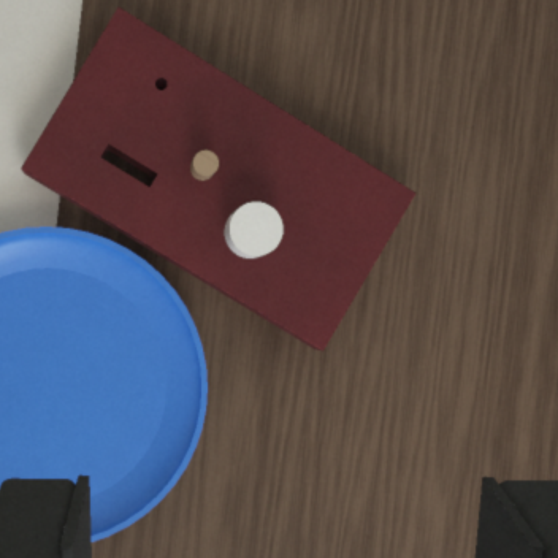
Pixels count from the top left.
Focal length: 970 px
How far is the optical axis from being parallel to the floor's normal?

11°

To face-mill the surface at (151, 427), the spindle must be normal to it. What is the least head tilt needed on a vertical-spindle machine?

1°

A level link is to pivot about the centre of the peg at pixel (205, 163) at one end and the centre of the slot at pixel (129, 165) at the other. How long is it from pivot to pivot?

32 millimeters

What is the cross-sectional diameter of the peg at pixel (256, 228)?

23 millimeters

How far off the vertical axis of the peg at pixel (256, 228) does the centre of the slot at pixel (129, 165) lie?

60 millimeters

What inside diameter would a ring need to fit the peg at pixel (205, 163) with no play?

11 millimeters

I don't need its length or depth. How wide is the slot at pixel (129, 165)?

7 millimeters

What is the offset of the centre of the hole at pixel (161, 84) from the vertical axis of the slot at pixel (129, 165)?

38 millimeters

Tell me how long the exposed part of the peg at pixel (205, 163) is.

14 millimeters

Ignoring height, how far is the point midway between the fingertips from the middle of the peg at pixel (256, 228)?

79 millimeters

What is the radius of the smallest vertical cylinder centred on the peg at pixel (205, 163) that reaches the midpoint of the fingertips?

99 millimeters

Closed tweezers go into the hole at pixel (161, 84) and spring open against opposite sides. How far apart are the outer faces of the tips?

5 millimeters

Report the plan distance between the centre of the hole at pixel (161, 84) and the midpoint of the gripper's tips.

133 millimeters

